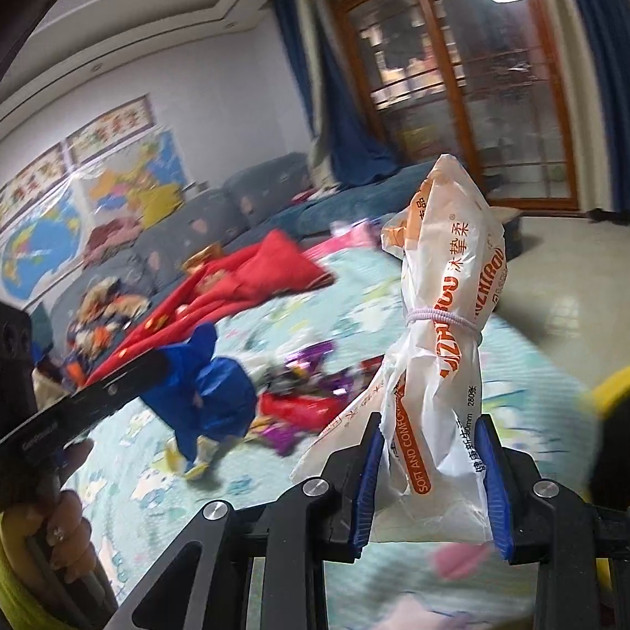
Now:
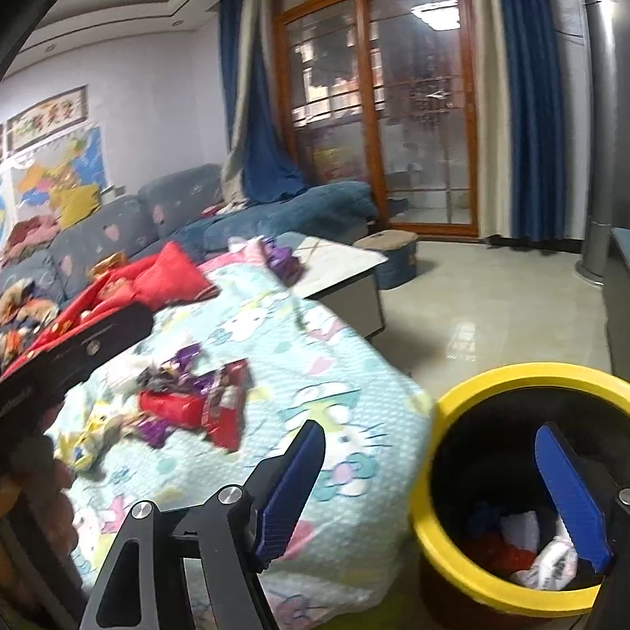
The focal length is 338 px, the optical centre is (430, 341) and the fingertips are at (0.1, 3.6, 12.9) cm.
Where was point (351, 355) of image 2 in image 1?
[507, 349]
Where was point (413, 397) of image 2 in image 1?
[581, 396]
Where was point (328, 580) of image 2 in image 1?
[493, 593]
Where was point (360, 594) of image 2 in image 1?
[517, 603]
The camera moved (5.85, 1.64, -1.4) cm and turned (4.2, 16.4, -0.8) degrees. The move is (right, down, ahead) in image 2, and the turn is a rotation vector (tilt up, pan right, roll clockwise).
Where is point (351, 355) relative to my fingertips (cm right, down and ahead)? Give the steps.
Same point in image 1: (507, 349)
Lens distortion: small
With the camera's turn undone = (507, 349) rotated by (-4.2, -16.4, 0.8) degrees = (409, 374)
Parallax in x = 409 - 351 = 58 px
Pixels from centre = 409 - 430 = -21 px
Depth = (focal length * move right - pixels from centre * move ahead) / parallax = (338 * 5.85 - (-21) * (-1.4)) / 58 = (1977.3 - 29.4) / 58 = 1947.9 / 58 = 33.6 cm
Right of the camera ≈ -8.1 cm
Down from the camera ≈ 1.4 cm
From the fingertips = (right, down, depth) - fingertips = (-8.1, 1.4, 33.6) - (0.1, 3.6, 12.9) = (-8.2, -2.2, 20.7) cm
Is that point where the fingertips would close? no
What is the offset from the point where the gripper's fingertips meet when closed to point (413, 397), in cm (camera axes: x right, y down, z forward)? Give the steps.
Same point in image 1: (581, 396)
Lens distortion: too large to triangulate
Depth by eye ≈ 28.4 cm
Right of the camera = (x - centre x) * depth / focal length = (413 - 430) * 28.4 / 338 = -1.4 cm
Down from the camera = (y - centre y) * depth / focal length = (397 - 341) * 28.4 / 338 = 4.7 cm
From the fingertips = (right, down, depth) - fingertips = (-1.4, 4.7, 28.4) - (0.1, 3.6, 12.9) = (-1.5, 1.1, 15.5) cm
Is that point where the fingertips would close? no
